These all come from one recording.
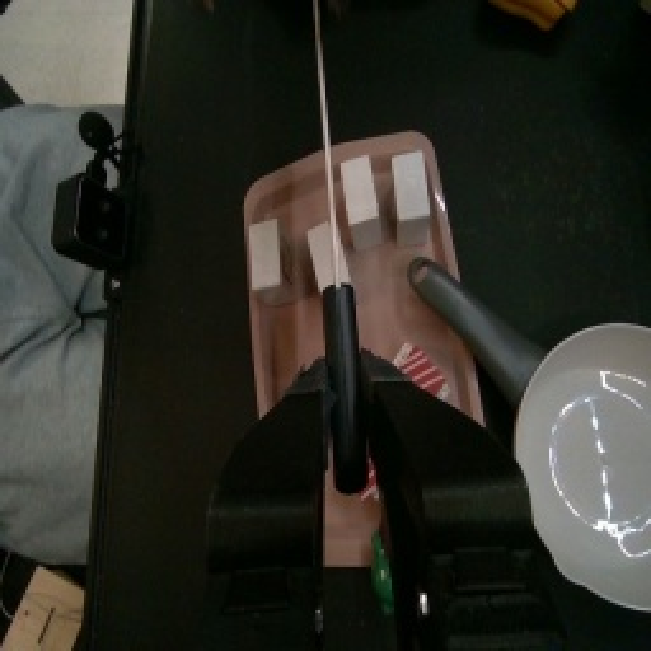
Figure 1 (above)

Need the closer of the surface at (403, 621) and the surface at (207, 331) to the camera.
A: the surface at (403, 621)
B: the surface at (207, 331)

A

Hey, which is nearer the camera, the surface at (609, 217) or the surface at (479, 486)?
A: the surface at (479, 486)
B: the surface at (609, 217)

A

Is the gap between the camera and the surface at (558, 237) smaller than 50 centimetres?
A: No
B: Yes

B

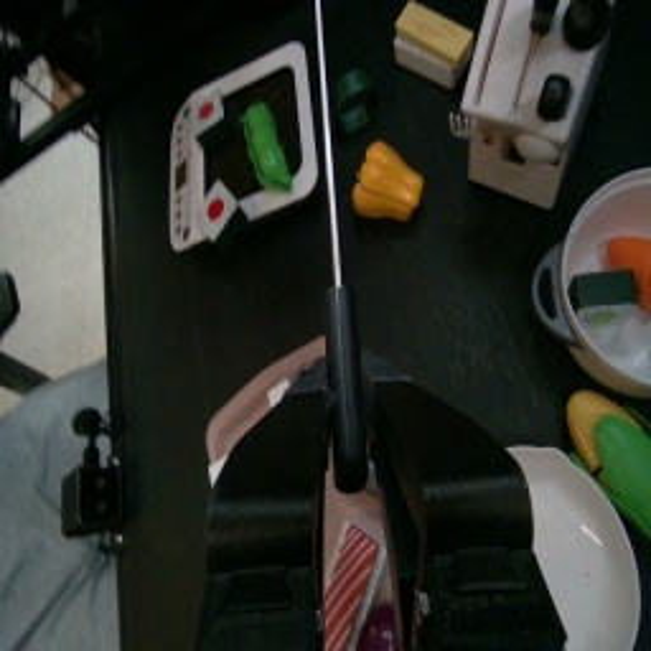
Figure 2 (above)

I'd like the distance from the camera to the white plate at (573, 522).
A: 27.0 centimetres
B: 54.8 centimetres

A

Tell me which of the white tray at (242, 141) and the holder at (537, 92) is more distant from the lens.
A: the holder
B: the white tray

B

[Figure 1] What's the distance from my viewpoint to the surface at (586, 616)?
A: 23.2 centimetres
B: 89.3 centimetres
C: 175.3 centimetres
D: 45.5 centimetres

A

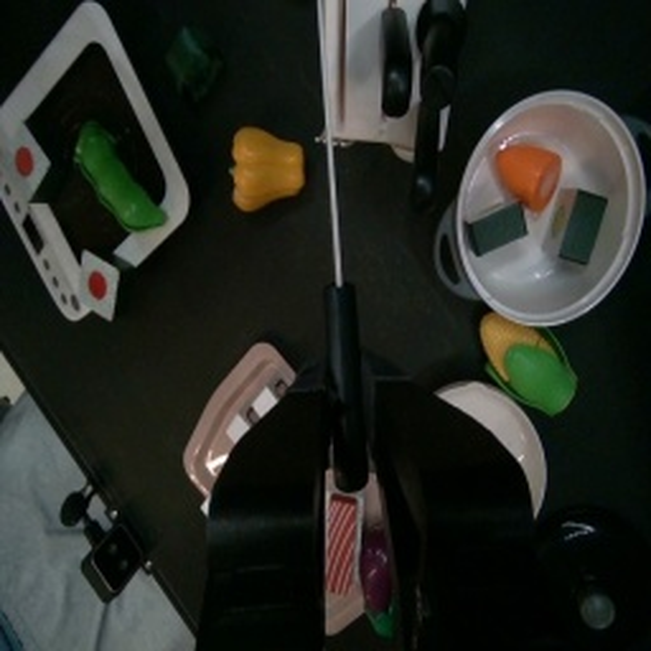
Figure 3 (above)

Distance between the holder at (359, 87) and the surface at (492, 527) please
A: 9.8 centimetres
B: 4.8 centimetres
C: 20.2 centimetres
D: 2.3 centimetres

C

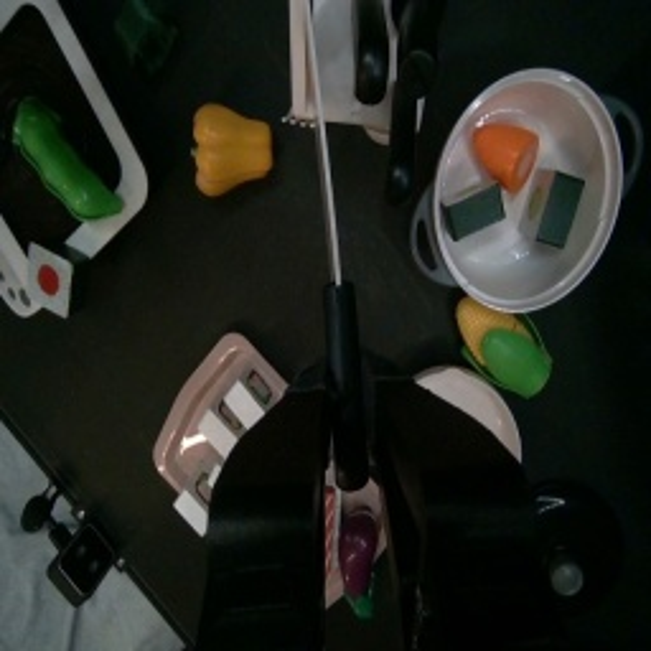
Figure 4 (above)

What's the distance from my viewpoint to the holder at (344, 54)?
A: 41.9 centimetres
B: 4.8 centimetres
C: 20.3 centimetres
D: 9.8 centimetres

C

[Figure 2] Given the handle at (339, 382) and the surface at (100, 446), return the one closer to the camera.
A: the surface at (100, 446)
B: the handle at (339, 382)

B

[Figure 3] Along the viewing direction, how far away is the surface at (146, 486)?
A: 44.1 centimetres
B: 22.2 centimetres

A

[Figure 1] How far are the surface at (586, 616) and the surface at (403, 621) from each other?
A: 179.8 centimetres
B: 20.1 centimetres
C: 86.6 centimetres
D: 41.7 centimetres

B

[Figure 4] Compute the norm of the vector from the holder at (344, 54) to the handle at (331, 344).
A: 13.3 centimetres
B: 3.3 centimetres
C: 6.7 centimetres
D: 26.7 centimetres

A

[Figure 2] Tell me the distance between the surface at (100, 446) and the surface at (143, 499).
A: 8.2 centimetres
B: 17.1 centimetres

A

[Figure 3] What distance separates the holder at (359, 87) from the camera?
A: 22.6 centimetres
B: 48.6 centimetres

A

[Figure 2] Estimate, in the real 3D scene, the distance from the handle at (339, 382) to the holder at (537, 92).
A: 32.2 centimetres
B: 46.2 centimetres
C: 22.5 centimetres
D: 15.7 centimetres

C

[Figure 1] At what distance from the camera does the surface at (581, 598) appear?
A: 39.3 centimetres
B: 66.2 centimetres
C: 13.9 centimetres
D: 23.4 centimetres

D

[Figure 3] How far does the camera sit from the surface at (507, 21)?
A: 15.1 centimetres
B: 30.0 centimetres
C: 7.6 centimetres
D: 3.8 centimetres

B

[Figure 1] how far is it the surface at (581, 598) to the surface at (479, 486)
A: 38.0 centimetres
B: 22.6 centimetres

B

